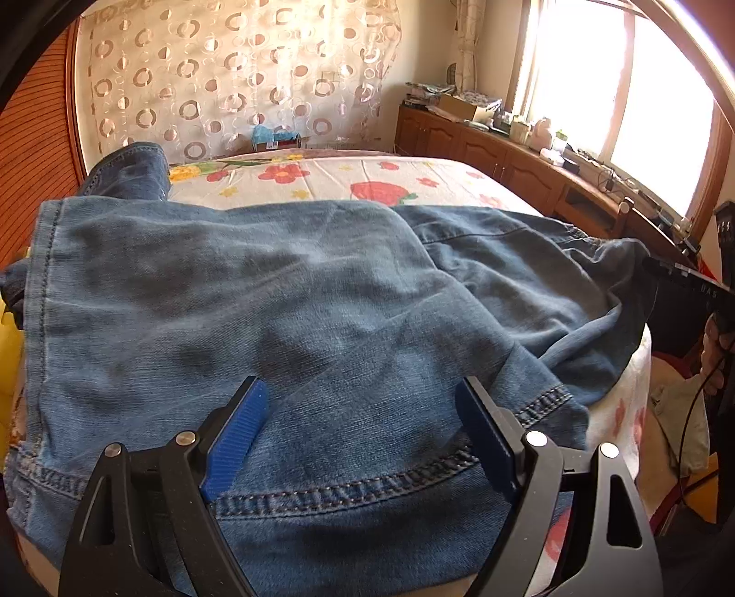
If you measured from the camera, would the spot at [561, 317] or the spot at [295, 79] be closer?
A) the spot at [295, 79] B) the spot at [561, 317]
B
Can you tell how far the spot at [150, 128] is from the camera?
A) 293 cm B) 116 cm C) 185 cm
B
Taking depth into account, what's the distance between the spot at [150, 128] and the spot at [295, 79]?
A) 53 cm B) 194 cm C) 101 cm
C
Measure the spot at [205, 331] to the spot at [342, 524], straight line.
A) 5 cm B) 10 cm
B
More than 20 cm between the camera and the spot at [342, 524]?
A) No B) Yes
A
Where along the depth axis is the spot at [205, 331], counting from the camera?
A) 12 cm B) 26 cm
A
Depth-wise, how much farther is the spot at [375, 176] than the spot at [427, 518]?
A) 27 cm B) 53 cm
A
